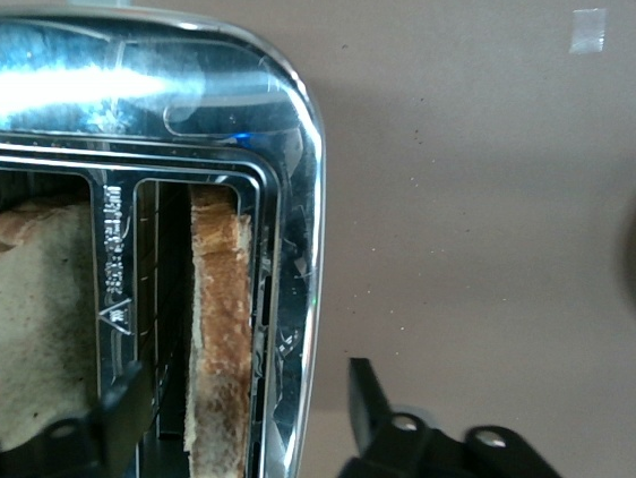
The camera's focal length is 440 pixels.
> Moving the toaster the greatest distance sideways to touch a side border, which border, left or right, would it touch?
Right
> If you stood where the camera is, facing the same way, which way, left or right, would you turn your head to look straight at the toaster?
Left
